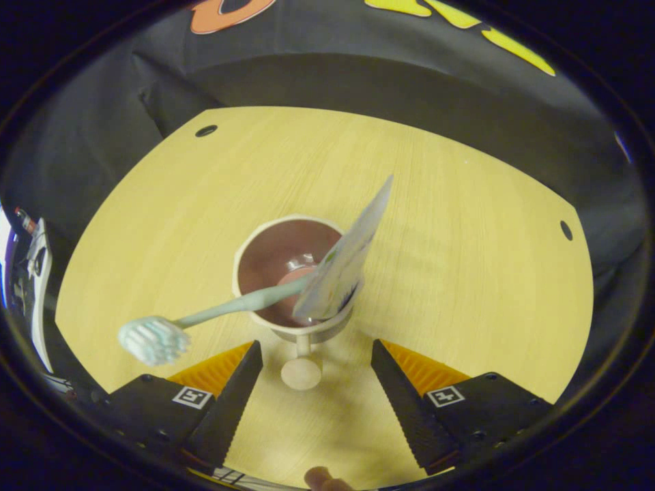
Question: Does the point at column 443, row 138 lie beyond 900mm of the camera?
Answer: nope

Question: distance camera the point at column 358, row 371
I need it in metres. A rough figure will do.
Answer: about 0.17m

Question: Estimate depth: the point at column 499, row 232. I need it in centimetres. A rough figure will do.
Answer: about 24cm

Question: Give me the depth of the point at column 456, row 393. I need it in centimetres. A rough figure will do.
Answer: about 6cm

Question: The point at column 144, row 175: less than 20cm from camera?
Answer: nope

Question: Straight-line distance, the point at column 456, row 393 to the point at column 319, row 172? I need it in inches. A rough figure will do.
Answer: about 12in

